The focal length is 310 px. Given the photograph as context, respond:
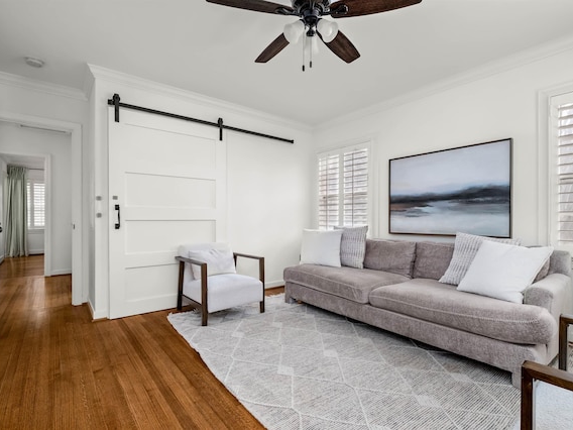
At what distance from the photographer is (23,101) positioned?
3.27m

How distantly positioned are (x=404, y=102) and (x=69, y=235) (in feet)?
20.3

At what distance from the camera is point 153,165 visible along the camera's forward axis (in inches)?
134

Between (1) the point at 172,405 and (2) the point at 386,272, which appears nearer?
(1) the point at 172,405

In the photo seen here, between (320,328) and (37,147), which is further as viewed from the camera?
(37,147)

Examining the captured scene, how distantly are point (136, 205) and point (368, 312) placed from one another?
8.58 ft

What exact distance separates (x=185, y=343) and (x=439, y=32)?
3.30 meters

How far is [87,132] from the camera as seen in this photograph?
3.63 m

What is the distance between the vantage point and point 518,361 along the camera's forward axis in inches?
74.7

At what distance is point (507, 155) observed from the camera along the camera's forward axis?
290cm

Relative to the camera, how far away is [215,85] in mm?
3456

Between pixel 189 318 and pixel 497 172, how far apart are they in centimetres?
338

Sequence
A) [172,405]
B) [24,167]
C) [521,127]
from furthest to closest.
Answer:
[24,167]
[521,127]
[172,405]

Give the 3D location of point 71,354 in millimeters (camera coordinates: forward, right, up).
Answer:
(2317, -1656, -1074)

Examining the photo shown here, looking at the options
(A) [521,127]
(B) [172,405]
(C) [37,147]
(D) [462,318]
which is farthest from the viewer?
(C) [37,147]

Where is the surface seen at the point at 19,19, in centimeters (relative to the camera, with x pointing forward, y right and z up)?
(230, -204, 149)

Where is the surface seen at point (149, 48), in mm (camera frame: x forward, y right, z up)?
(2701, -1220, 1478)

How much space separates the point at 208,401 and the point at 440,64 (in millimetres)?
3437

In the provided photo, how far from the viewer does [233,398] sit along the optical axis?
1.81 meters

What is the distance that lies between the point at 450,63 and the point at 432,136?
79 centimetres

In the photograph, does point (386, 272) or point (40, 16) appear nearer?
point (40, 16)

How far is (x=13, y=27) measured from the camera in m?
2.39

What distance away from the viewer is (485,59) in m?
2.91
